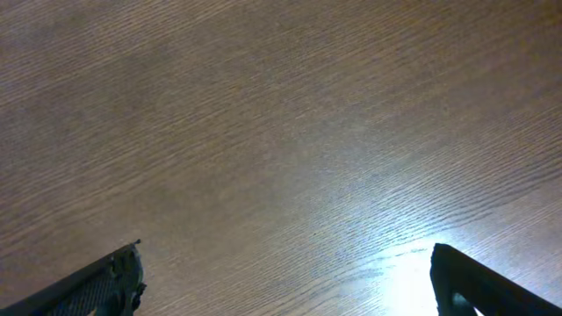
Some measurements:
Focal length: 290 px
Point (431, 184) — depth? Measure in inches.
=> Looks like 11 inches.
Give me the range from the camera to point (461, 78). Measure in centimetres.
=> Somewhere near 27 centimetres.
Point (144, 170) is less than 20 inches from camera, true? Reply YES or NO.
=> YES.
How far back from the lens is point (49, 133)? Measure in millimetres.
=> The depth is 229 millimetres.
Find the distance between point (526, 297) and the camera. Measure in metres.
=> The camera is 0.06 metres from point (526, 297).
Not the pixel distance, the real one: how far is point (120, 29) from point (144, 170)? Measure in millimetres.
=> It comes to 117 millimetres.
